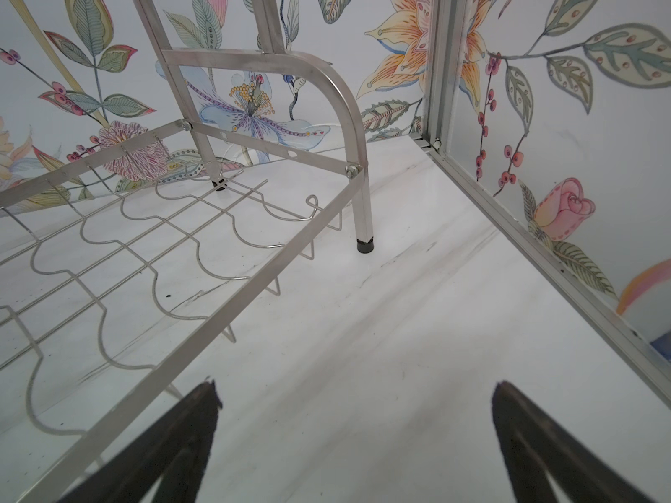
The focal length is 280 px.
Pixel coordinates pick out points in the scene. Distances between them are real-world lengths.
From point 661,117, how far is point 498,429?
243 mm

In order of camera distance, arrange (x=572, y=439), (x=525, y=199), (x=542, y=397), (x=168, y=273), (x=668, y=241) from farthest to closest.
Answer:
1. (x=525, y=199)
2. (x=168, y=273)
3. (x=668, y=241)
4. (x=542, y=397)
5. (x=572, y=439)

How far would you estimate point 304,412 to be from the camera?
0.18m

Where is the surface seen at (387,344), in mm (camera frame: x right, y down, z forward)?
(38, 62, 204)

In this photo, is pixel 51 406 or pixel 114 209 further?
pixel 114 209

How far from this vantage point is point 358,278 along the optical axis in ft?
0.82

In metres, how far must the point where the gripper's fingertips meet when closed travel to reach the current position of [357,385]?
0.10

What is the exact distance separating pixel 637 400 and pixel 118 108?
23.41 inches

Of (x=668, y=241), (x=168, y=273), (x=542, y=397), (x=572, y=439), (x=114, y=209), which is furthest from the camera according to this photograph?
(x=114, y=209)

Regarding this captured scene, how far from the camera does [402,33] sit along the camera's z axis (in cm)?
38.6

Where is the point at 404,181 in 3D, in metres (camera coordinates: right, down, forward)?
(0.087, -0.083, 0.344)

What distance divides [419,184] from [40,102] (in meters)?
0.49

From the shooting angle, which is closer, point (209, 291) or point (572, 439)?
point (572, 439)

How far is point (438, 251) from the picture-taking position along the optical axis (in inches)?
10.14

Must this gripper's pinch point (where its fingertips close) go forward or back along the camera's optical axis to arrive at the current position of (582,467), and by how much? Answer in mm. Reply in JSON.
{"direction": "back", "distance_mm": 37}

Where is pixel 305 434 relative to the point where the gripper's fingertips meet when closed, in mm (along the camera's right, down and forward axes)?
(-22, 55, 77)

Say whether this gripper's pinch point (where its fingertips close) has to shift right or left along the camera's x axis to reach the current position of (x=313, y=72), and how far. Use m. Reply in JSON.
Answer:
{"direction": "left", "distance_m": 0.019}

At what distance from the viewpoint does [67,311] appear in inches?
10.43

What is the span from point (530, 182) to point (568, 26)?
0.449 ft

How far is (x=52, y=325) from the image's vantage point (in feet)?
0.84

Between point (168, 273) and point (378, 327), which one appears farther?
point (168, 273)

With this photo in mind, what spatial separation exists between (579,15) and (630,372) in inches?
10.33

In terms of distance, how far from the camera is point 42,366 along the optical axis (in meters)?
0.23

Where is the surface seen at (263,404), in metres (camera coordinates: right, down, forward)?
(-0.045, 0.092, 0.189)

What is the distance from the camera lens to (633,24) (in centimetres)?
18.4

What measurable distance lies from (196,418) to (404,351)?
0.14 meters

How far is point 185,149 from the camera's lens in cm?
44.2
